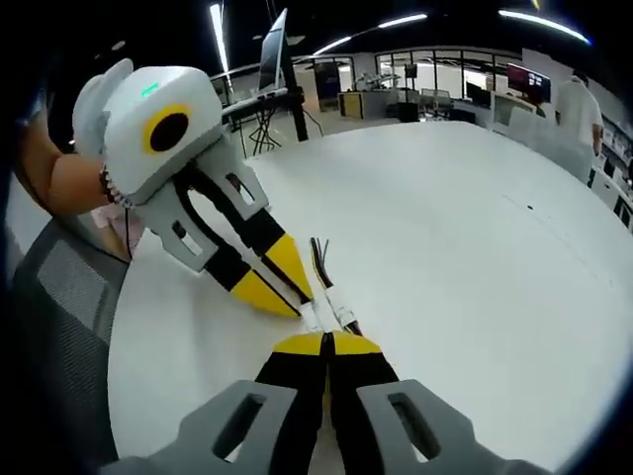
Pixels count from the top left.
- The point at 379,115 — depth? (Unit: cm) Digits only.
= 368.0
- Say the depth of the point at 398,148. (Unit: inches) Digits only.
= 15.4
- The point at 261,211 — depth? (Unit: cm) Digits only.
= 13.0
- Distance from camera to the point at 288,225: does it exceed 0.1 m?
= yes
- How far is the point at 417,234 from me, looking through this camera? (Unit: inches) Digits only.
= 7.6
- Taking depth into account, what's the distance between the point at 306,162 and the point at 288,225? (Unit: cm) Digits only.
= 20.0
